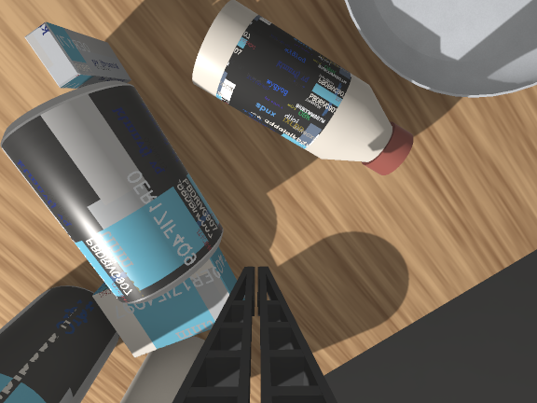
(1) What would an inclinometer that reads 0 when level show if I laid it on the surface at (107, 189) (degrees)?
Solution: 19
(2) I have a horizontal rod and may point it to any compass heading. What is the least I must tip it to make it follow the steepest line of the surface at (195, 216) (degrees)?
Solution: 68
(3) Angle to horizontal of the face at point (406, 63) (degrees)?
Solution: 39
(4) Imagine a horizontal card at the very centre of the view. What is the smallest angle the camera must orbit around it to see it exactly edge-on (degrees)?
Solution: 71
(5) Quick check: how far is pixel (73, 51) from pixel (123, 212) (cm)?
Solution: 8
